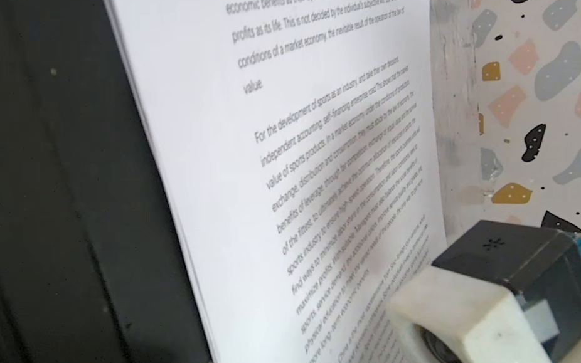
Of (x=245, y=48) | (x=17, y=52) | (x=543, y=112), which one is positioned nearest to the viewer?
(x=17, y=52)

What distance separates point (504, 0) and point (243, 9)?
21.47 inches

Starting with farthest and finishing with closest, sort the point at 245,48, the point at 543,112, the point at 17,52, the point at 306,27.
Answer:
1. the point at 543,112
2. the point at 306,27
3. the point at 245,48
4. the point at 17,52

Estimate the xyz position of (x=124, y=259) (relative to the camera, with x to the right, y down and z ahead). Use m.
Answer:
(-0.033, 0.015, 0.078)

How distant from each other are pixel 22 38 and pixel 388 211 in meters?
0.180

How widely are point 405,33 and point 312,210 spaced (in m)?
0.161

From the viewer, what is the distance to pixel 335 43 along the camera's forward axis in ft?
0.554

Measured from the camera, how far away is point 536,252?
0.126m

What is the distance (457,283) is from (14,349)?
4.46 inches

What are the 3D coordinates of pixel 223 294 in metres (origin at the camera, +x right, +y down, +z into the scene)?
(-0.017, 0.027, 0.103)

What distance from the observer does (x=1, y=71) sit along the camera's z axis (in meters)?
0.059

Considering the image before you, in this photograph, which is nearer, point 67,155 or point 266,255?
point 67,155

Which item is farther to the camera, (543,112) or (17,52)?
(543,112)

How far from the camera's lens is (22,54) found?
0.062m

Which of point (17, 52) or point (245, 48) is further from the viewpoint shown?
point (245, 48)

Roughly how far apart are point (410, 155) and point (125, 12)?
0.205m

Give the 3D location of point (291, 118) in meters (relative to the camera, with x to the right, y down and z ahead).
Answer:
(-0.001, -0.018, 0.135)

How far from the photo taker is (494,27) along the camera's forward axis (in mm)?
576

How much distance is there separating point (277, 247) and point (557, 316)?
0.075 metres

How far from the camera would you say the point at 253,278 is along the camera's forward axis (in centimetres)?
11.3

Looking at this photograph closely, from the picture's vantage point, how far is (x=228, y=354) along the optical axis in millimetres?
104

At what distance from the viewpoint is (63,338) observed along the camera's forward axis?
6.7cm

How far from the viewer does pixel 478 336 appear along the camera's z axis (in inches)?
4.48
